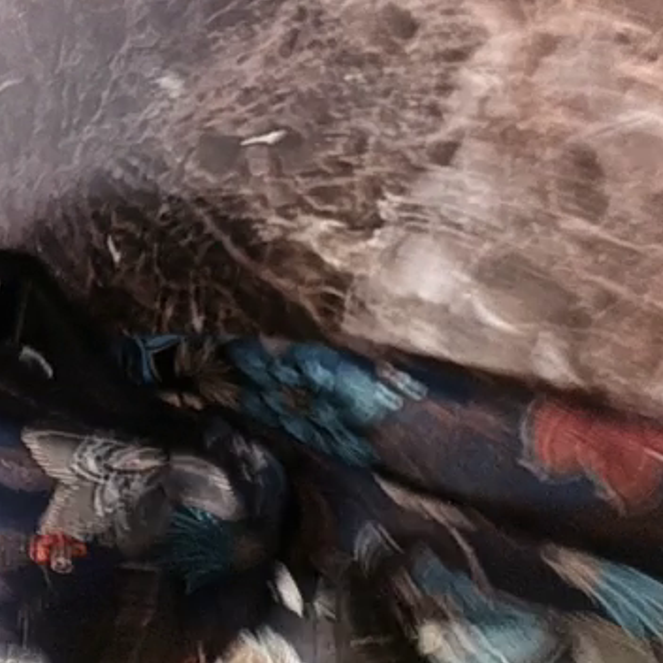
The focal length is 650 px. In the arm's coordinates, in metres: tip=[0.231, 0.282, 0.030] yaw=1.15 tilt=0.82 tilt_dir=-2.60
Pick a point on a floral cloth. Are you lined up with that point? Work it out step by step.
Floral cloth: pixel (262, 526)
Where the gripper would land, going straight down: (293, 565)
Offset right in the picture ≈ -0.003 m
Offset up in the picture ≈ 0.009 m
Picture right, in the arm's axes = (cos(yaw), sin(yaw)) = (cos(1.15), sin(1.15)) = (0.408, 0.913)
Picture up, in the arm's axes = (-sin(yaw), cos(yaw)) = (-0.913, 0.408)
Move = offset right * picture right + offset up * picture up = -0.003 * (0.408, 0.913) + 0.009 * (-0.913, 0.408) = (-0.009, 0.001) m
New position = tip + move = (0.231, 0.282) + (-0.009, 0.001) = (0.222, 0.283) m
Distance to move = sqrt((-0.009)^2 + 0.001^2) = 0.009 m
Lined up (within 0.02 m)? 0.009 < 0.02, so yes
